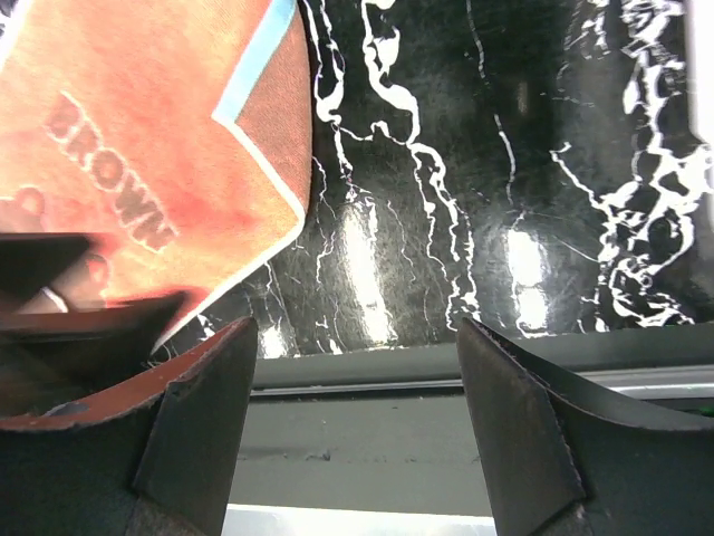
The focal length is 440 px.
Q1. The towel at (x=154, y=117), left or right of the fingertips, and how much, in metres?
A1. Left: 0.148 metres

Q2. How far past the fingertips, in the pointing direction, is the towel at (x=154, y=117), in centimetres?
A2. 20.9 centimetres

